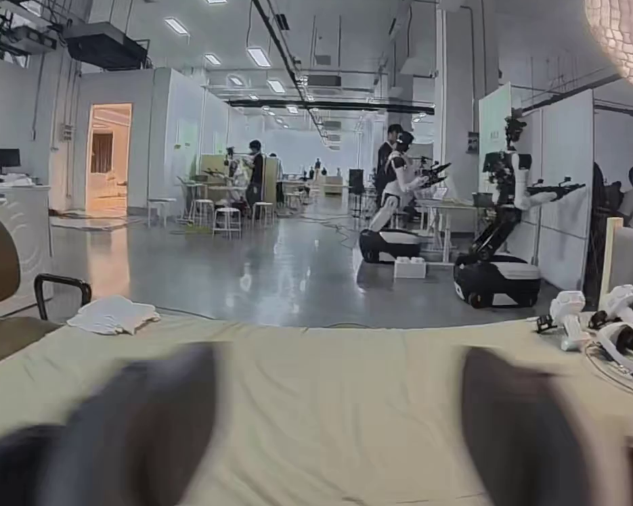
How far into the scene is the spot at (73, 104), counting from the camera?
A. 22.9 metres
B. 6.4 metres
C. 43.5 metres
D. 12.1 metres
B
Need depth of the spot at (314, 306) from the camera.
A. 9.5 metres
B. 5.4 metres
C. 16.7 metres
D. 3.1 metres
D
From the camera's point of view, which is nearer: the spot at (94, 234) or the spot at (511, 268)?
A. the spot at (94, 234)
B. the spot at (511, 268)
B
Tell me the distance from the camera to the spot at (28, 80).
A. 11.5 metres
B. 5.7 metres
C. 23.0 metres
B
